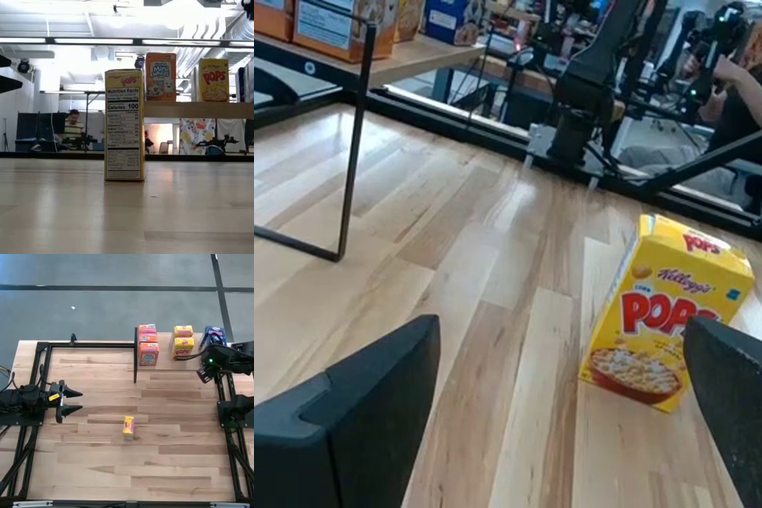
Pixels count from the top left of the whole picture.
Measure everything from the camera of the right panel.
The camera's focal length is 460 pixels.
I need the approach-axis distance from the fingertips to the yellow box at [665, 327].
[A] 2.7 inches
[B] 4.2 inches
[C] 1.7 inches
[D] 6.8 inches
D
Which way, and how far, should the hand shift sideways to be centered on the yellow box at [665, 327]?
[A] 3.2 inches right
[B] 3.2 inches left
A
